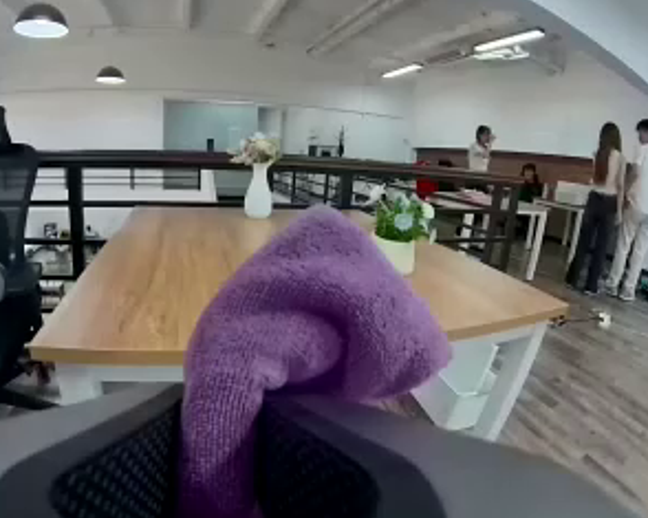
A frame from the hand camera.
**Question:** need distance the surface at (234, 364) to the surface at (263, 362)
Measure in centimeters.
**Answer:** Close to 0.8 cm.

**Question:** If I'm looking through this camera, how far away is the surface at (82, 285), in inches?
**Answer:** Estimated at 19.1 in.

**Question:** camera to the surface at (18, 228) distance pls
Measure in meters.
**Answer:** 0.819 m or so.

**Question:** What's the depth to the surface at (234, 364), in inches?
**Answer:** About 3.6 in.

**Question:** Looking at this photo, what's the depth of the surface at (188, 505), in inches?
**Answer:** I'd estimate 3.5 in.

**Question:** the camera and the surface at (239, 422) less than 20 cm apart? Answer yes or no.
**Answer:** yes

